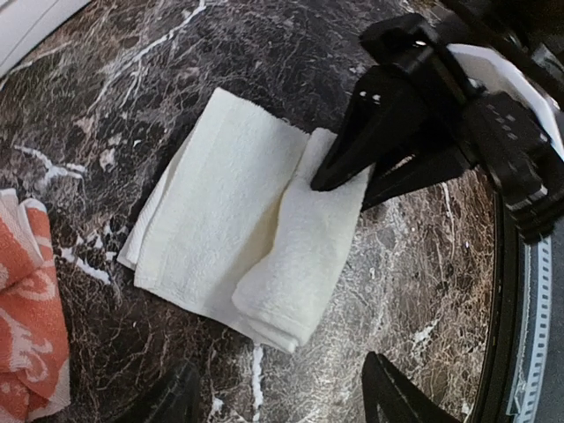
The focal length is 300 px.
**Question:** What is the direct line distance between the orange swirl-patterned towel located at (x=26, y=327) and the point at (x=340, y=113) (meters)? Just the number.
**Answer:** 0.257

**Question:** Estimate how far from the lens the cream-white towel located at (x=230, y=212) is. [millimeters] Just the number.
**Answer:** 169

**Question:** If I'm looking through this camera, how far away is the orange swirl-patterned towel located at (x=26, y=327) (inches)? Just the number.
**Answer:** 4.5

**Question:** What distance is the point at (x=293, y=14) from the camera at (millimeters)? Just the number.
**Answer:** 255

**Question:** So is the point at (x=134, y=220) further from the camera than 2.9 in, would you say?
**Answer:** Yes.

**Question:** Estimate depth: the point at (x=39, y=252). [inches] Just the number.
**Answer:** 5.4

